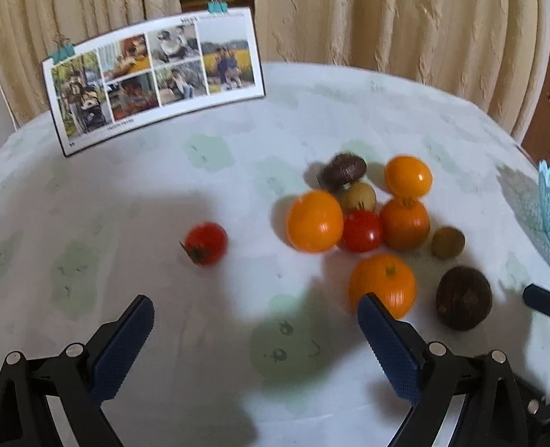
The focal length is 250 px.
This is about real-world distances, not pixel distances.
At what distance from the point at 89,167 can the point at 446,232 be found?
345 millimetres

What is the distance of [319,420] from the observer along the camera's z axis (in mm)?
95

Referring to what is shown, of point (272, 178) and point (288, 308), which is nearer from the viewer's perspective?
point (288, 308)

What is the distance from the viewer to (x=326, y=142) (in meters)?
0.252

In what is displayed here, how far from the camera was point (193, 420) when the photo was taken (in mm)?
91

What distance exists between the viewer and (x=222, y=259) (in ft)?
0.510

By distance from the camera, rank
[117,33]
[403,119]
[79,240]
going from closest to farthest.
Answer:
[79,240] → [117,33] → [403,119]

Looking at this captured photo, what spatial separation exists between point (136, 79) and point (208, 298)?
0.278 meters

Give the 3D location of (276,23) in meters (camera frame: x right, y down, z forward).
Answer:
(0.015, -0.507, 0.497)

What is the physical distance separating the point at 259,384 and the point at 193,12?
1.257 ft

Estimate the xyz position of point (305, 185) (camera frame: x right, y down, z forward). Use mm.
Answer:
(25, -31, 205)

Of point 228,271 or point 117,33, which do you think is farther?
point 117,33

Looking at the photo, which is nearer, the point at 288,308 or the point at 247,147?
the point at 288,308

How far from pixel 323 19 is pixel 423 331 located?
64.5 cm

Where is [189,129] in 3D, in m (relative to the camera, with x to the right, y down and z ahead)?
(-0.097, -0.108, 0.265)

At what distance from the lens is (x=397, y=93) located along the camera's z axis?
0.390 meters

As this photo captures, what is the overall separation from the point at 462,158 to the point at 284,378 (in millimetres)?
332

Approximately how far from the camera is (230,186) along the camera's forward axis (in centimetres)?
20.2

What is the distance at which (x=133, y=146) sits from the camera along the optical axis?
24.5 cm

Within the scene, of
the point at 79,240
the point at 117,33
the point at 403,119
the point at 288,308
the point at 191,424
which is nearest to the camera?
the point at 191,424

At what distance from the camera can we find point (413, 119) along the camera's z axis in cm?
32.0

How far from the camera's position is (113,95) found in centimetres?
23.6

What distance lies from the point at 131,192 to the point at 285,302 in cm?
16.0
